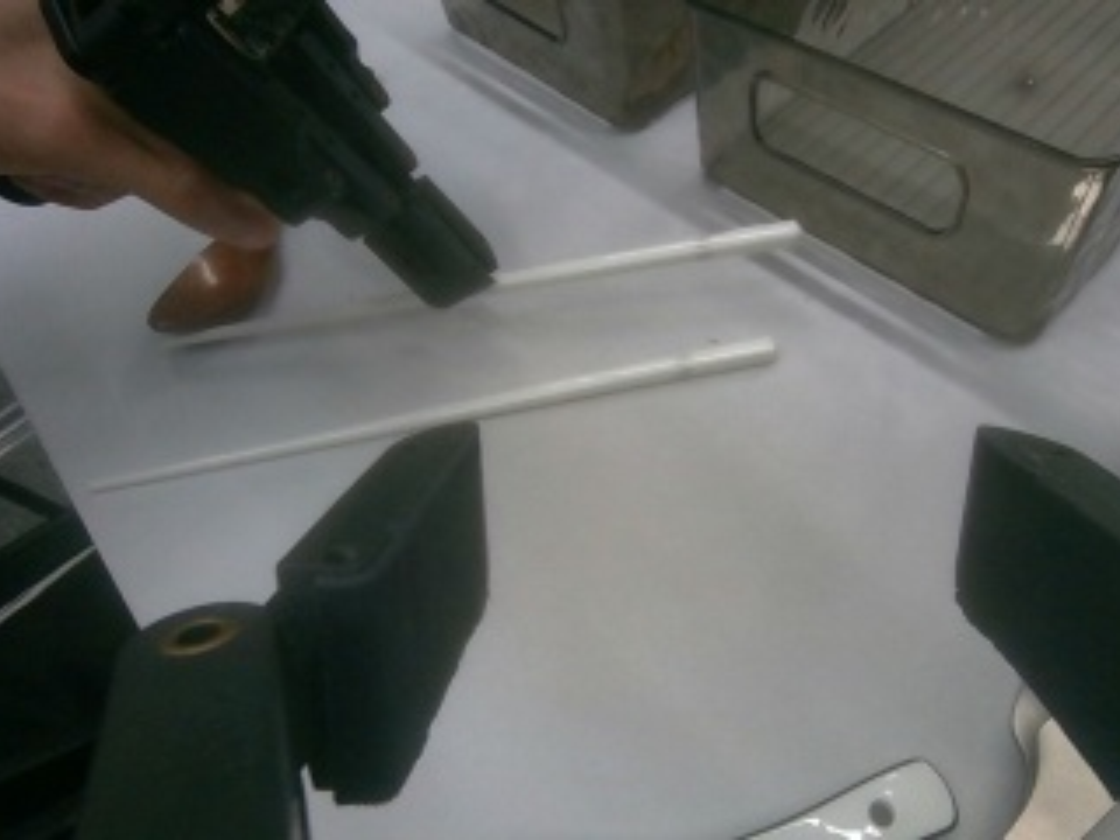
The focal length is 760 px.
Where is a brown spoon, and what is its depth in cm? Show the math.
Position in the image: (211, 288)
Edge pixels: (190, 264), (242, 316)
Size in the image = sqrt((242 - 190)^2 + (316 - 264)^2) = 74 px
Actual size: about 2.8 cm
Distance = focal length * actual size / size in the image = 760 * 2.8 / 74 = 28.8 cm
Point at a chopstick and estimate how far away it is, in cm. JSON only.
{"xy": [649, 257], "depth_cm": 29.7}
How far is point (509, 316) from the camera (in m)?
0.291
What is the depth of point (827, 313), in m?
0.274
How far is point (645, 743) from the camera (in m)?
0.203
